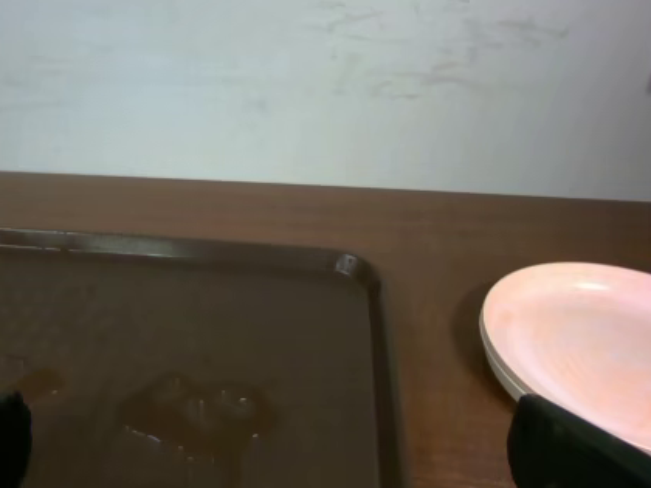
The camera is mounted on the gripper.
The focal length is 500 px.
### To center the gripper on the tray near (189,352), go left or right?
Left.

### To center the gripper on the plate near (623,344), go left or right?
Right.

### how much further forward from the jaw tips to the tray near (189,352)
8.6 in.

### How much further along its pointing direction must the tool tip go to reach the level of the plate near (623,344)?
8.8 in.

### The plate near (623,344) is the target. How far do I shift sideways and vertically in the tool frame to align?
Right by 10.1 in and down by 6.0 in.

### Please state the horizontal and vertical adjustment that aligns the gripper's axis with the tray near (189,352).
Left by 2.2 in and down by 6.1 in.

